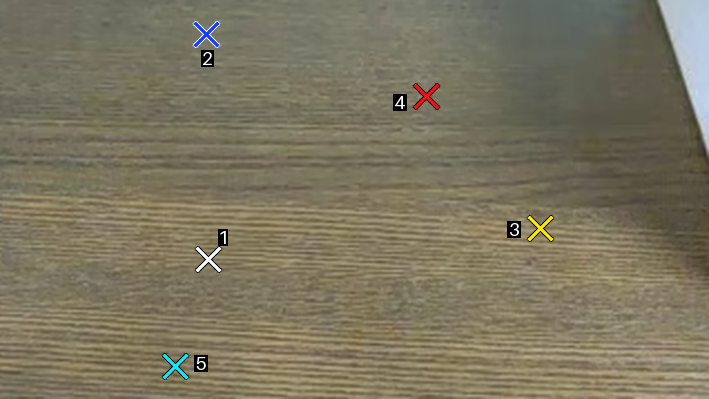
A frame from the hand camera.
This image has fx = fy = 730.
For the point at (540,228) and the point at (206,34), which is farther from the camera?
The point at (206,34).
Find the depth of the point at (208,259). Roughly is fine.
About 23 cm.
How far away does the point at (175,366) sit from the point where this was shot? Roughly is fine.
About 21 cm.
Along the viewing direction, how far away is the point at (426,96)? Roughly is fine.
About 29 cm.
